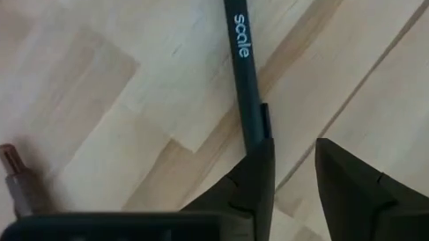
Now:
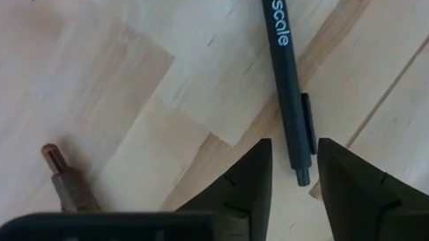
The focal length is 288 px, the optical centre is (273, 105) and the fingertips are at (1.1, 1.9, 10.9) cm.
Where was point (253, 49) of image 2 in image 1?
[216, 61]
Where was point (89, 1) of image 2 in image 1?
[57, 6]
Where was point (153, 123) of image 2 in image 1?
[115, 128]
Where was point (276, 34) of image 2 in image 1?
[237, 46]
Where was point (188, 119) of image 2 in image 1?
[151, 125]
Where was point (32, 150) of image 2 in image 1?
out of view
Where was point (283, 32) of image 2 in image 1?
[244, 45]
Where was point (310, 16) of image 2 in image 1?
[271, 31]
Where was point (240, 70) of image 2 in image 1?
[203, 80]
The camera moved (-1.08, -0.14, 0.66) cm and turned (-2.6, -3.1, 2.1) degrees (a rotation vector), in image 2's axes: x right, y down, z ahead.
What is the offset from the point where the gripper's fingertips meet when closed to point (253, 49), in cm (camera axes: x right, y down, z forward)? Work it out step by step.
Same point in image 1: (216, 61)
Lens distortion: small
Without the rotation = (216, 61) rotated by (2.6, 3.1, -2.1) degrees = (230, 50)
Disparity in x = 230 - 253 = -23 px
Pixels from centre = 230 - 273 = -43 px
Depth = (focal length * move right - pixels from centre * move ahead) / disparity = (288 * (-1.08) - (-43) * 0.66) / (-23) = (-311.04 - (-28.38)) / (-23) = -282.66 / (-23) = 12.3 cm
Right of the camera = (x - centre x) * depth / focal length = (253 - 273) * 12.3 / 288 = -0.9 cm
Down from the camera = (y - centre y) * depth / focal length = (49 - 105) * 12.3 / 288 = -2.4 cm
Offset = (right, down, depth) - fingertips = (-0.9, -2.4, 12.3) - (1.1, 1.9, 10.9) = (-2.0, -4.3, 1.4) cm
Would the fingertips close on that exact spot? no
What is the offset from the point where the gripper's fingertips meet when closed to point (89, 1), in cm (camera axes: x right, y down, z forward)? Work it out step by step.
Same point in image 1: (57, 6)
Lens distortion: small
Without the rotation = (57, 6) rotated by (2.6, 3.1, -2.1) degrees = (74, 3)
Disparity in x = 74 - 89 = -15 px
Pixels from centre = 74 - 273 = -199 px
Depth = (focal length * move right - pixels from centre * move ahead) / disparity = (288 * (-1.08) - (-199) * 0.66) / (-15) = (-311.04 - (-131.34)) / (-15) = -179.7 / (-15) = 12.0 cm
Right of the camera = (x - centre x) * depth / focal length = (89 - 273) * 12.0 / 288 = -7.7 cm
Down from the camera = (y - centre y) * depth / focal length = (1 - 105) * 12.0 / 288 = -4.3 cm
Offset = (right, down, depth) - fingertips = (-7.7, -4.3, 12.0) - (1.1, 1.9, 10.9) = (-8.8, -6.2, 1.1) cm
Would the fingertips close on that exact spot? no
